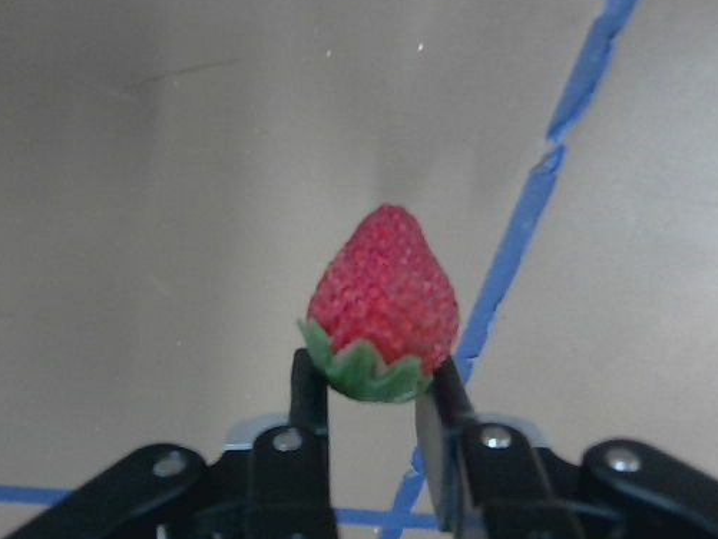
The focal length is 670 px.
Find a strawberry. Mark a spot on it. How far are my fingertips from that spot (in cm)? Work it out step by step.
Where the fingertips would meet: pixel (373, 391), depth ~ 15.9 cm
Strawberry: pixel (379, 330), depth ~ 13.7 cm
Ahead = object depth - fingertip depth = 13.7 - 15.9 = -2.2 cm
Right of the fingertips ~ -0.1 cm
Down from the fingertips ~ -1.8 cm
Total distance = sqrt(ahead**2 + right**2 + down**2) = sqrt((-2.2)**2 + (-0.1)**2 + (-1.8)**2) = 2.8 cm
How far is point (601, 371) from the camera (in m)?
0.253
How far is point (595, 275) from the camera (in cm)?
23.0
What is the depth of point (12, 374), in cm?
22.8
